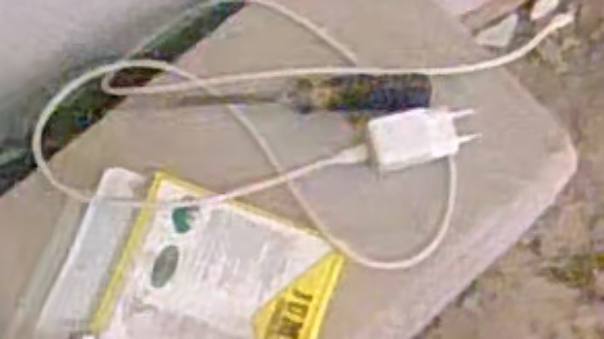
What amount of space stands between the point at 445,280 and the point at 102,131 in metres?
0.256

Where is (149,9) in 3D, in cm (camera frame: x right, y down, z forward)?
(-11.5, -12.1, 89.1)

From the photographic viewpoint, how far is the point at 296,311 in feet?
2.474

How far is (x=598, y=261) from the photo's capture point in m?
1.287

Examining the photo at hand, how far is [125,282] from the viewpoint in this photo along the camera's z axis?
760 mm

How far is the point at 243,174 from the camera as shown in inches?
31.00

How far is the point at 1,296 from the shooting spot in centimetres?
76.7

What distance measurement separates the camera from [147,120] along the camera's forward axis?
0.805 m

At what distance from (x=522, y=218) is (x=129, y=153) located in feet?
0.935

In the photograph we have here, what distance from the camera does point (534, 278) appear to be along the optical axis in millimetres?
1278

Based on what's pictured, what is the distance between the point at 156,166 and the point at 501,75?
24.7 centimetres

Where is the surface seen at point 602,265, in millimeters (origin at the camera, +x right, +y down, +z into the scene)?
(324, 103, 1285)

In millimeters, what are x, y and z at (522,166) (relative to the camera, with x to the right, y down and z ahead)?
(156, -2, 837)

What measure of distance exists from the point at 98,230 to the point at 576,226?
673mm

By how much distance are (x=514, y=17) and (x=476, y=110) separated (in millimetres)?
535

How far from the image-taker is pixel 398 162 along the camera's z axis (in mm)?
788

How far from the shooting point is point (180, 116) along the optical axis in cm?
80.6

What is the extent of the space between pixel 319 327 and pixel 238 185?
10.7cm
